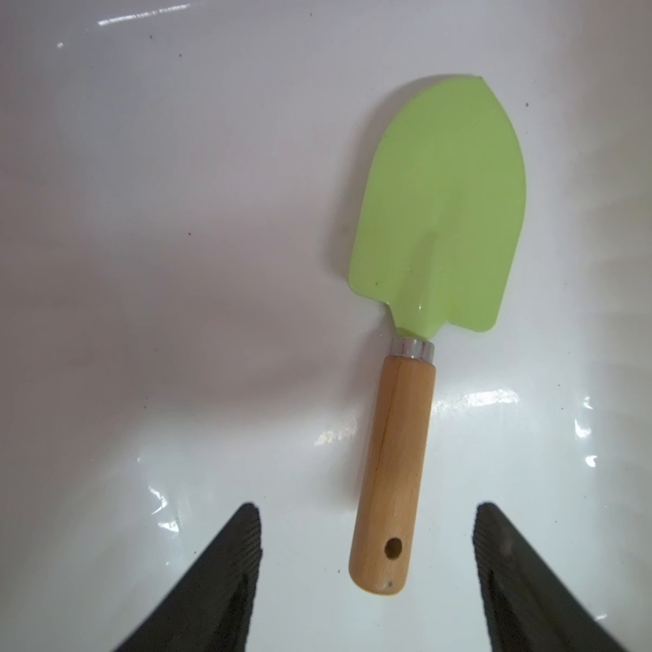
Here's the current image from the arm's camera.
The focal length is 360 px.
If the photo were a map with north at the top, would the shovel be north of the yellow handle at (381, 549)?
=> yes
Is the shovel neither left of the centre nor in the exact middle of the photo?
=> yes
